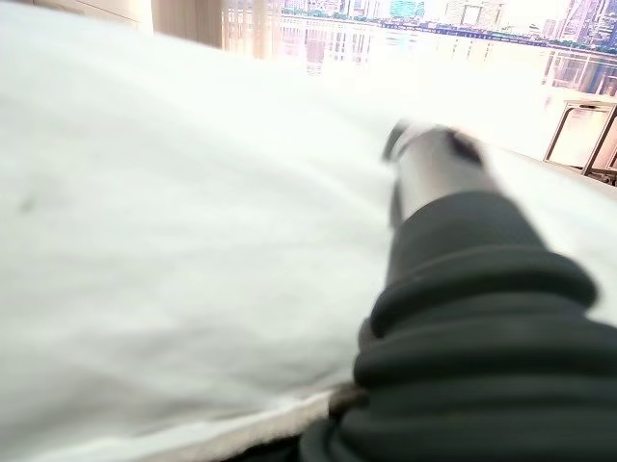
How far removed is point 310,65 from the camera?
2.185 metres

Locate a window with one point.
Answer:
(385, 24)
